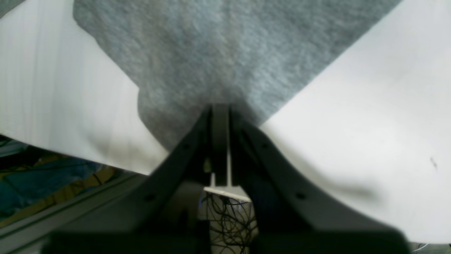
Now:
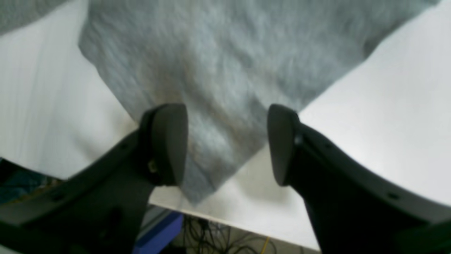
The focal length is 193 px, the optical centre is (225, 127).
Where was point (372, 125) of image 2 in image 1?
[433, 69]
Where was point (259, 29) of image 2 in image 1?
out of view
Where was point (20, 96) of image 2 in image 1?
[26, 78]
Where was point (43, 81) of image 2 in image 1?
[45, 59]
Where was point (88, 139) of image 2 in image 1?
[97, 117]
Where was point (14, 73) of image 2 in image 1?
[17, 54]
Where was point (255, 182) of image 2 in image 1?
hidden
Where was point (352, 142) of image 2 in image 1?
[406, 94]
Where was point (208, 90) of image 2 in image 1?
[220, 47]
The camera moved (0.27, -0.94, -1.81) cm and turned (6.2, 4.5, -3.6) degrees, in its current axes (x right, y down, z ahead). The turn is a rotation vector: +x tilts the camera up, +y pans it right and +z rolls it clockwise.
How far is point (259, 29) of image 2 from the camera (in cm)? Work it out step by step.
In image 1: out of view, so can't triangulate
Estimated depth ≈ 13.0 cm
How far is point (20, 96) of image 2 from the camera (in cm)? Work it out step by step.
In image 1: (26, 78)
Lens distortion: small
Corrected for the turn = (26, 78) rotated by (-6.2, -4.5, 3.6) degrees = (1, 83)
Disparity in x = 1 − 20 = -19 px
Pixels from centre = 1 − 225 = -224 px
Depth = (focal length × move right − pixels from centre × move ahead) ÷ disparity = (193 × 0.27 − (-224) × (-1.81)) ÷ (-19) = (52.11 − 405.44) ÷ (-19) = -353.33 ÷ (-19) = 18.6 cm
